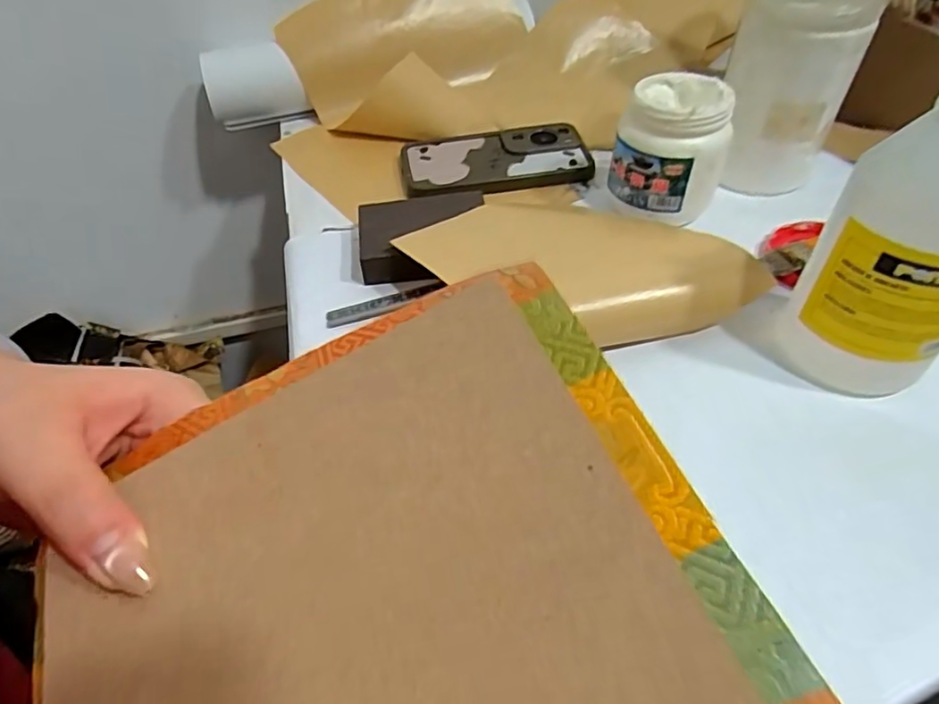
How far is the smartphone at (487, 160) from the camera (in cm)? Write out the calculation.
Edges: (400, 170), (591, 153)
Actual size across the view ≈ 16.8 cm
Size in pixels = sqrt((591 - 400)^2 + (170 - 153)^2) = 192 px
Focal length ≈ 600 px
Depth = focal length * actual size / size in pixels = 600 * 16.8 / 192 = 52.5 cm
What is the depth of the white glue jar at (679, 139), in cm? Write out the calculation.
Edges: (690, 72), (651, 219)
Actual size across the view ≈ 11.1 cm
Size in pixels = sqrt((690 - 651)^2 + (219 - 72)^2) = 152 px
Depth = focal length * actual size / size in pixels = 600 * 11.1 / 152 = 43.8 cm
